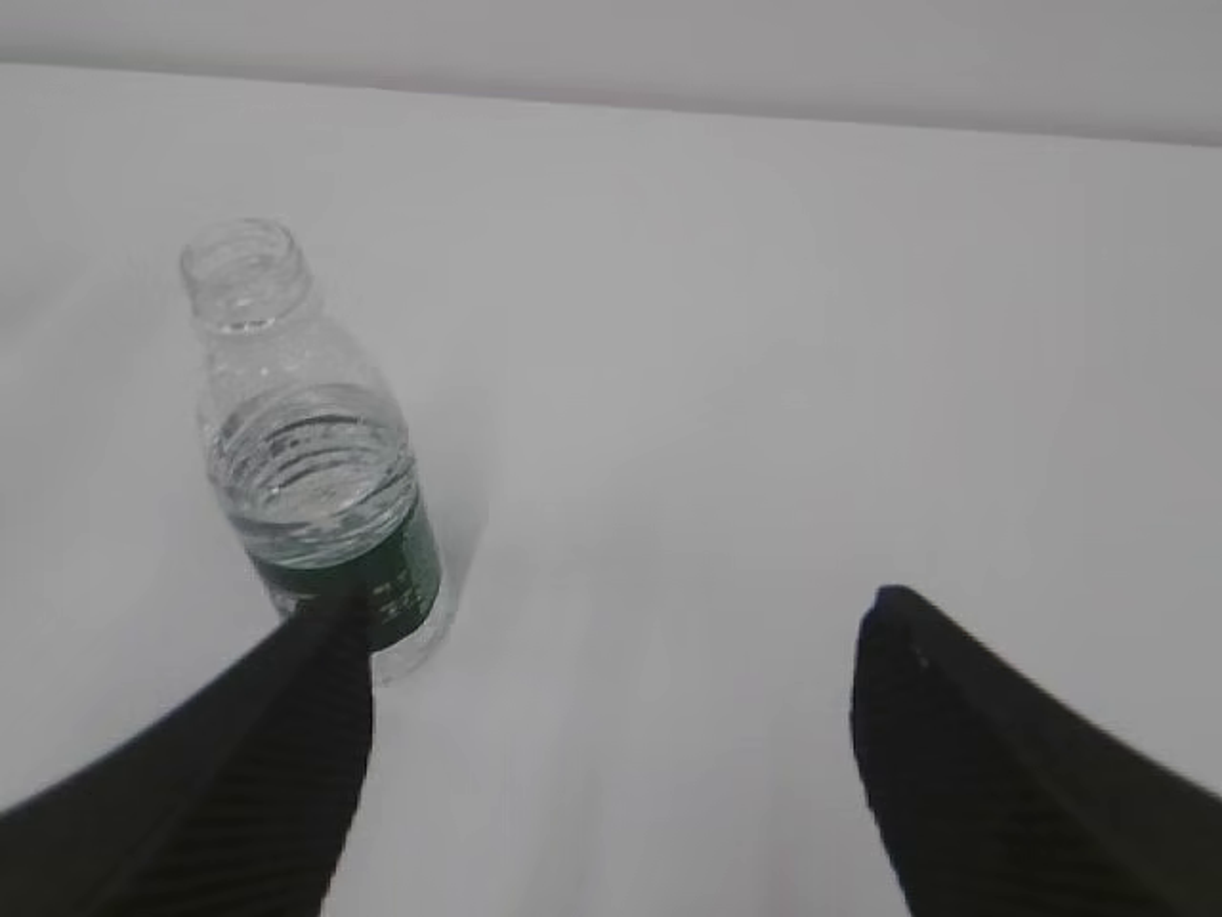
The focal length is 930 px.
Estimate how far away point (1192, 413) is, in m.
0.42
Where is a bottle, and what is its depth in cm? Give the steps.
Location: (316, 480)
Endpoints: (215, 491), (400, 408)
Apparent span = √((400 − 215)² + (491 − 408)²) = 203 px
True span ≈ 5.7 cm
Distance = focal length × true span / apparent span = 930 × 5.7 / 203 = 26.1 cm
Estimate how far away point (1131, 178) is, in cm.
53.7
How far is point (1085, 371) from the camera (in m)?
0.44
